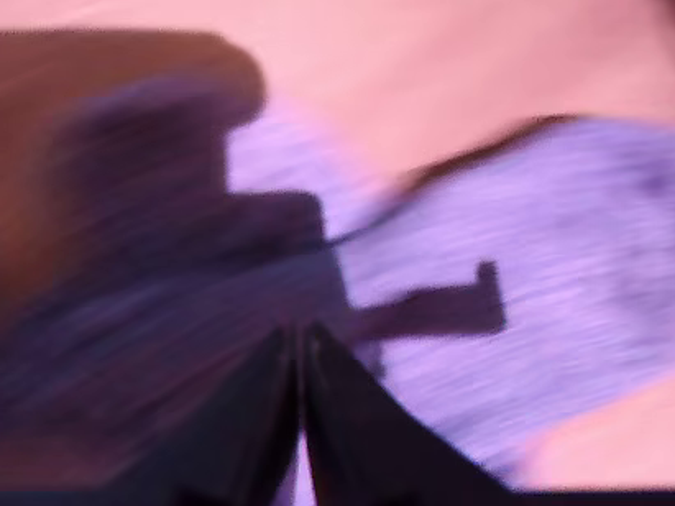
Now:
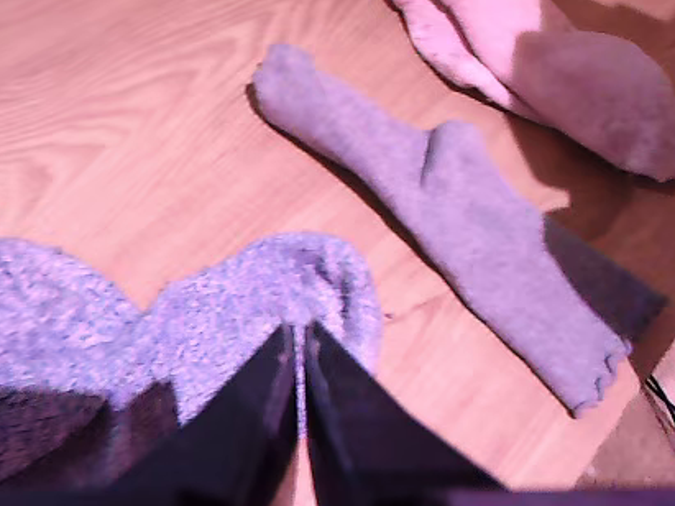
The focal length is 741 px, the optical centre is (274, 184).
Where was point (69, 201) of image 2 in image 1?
[291, 19]
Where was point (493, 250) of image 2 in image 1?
out of view
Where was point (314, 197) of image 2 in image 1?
[655, 48]
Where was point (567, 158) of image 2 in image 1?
out of view
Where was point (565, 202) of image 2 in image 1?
out of view
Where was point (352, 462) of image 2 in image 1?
on the gripper
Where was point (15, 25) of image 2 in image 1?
out of view
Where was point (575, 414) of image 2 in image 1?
out of view
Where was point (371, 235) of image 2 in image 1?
out of view
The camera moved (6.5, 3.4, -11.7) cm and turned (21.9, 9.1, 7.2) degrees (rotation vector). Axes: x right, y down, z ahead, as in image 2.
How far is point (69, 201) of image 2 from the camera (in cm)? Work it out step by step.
Same point in image 1: (291, 19)
Lens distortion: small
Without the rotation = (291, 19) rotated by (-21.9, -9.1, -7.2) degrees = (169, 312)
Disparity in y = 312 - 201 = 111 px
Pixels from centre = 312 - 184 = 128 px
Depth = (focal length * move down - pixels from centre * move ahead) / disparity = (741 * 3.4 - 128 * (-11.7)) / 111 = (2519.4 - (-1497.6)) / 111 = 4017 / 111 = 36.2 cm
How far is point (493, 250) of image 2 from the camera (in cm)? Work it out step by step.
Same point in image 1: out of view, so can't triangulate
Depth by eye ≈ 37.3 cm
